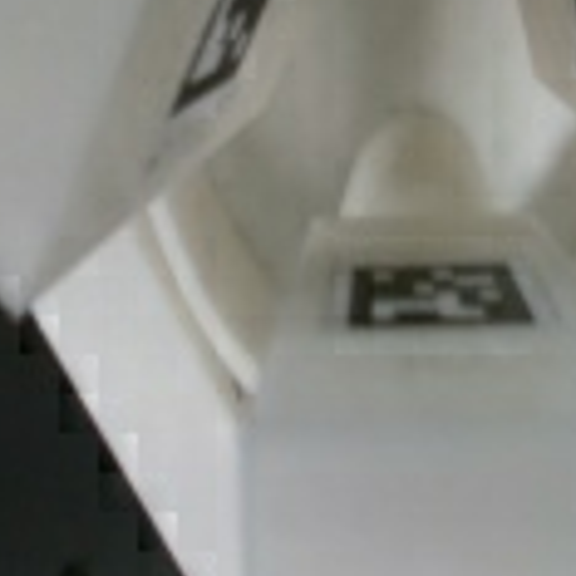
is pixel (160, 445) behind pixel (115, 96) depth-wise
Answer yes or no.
yes

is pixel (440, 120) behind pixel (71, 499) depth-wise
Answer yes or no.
no

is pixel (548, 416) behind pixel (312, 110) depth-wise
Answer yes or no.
no

